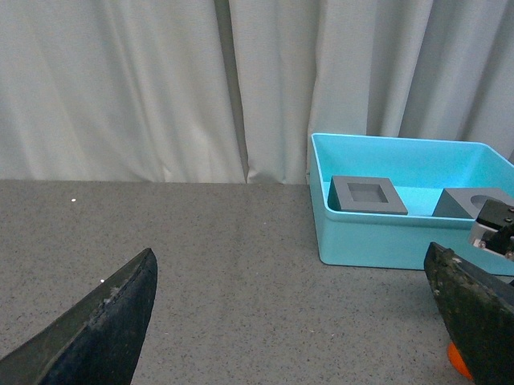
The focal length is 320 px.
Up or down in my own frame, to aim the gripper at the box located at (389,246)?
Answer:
It's down in the gripper's frame.
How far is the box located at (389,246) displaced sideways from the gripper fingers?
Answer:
Looks like 6.6 in to the right.
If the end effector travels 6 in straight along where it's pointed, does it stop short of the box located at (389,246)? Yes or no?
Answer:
yes
